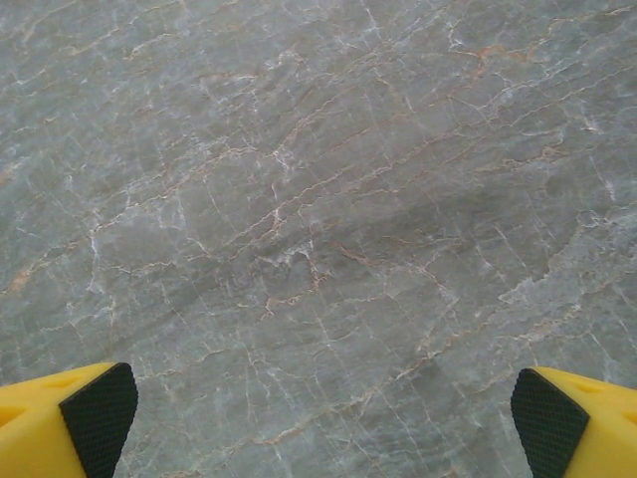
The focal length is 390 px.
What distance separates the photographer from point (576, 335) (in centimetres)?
19.1

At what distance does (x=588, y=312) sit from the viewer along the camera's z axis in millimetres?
193

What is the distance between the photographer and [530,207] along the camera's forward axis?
21.6cm

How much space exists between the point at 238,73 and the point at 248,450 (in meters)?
0.26

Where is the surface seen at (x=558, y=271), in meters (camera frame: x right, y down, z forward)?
(0.124, 0.019, 0.202)

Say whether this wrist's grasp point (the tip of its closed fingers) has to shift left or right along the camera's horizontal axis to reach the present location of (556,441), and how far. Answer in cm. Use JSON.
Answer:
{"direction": "right", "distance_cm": 4.6}

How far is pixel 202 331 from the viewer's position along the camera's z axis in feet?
0.77

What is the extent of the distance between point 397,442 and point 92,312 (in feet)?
0.68

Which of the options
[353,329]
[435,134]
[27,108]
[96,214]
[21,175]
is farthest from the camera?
[27,108]

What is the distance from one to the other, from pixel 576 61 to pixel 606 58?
0.02m

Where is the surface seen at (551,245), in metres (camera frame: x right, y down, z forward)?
(0.123, 0.005, 0.207)

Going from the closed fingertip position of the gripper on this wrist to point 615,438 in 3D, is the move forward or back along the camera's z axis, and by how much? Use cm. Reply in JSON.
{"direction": "back", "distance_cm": 3.2}

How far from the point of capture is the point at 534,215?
21.4 centimetres

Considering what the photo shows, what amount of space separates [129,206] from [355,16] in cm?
21.9

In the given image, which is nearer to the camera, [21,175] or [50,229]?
[50,229]

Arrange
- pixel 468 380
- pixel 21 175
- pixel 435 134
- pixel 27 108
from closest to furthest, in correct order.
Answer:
pixel 468 380 → pixel 435 134 → pixel 21 175 → pixel 27 108

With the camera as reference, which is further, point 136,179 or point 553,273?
point 136,179

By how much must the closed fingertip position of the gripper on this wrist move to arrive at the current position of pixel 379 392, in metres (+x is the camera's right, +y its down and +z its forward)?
(0.029, 0.046, 0.108)

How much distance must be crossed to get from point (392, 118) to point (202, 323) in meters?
0.18

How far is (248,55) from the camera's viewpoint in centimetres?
30.4

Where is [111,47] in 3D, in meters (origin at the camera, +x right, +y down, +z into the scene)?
(-0.188, -0.168, 0.345)

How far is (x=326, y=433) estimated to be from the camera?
0.658 feet

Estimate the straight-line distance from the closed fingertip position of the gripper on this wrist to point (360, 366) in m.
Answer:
0.12

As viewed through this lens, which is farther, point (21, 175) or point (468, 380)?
point (21, 175)

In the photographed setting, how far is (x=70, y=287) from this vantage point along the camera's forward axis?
26.7 cm

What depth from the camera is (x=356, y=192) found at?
9.56 inches

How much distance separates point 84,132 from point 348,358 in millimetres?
278
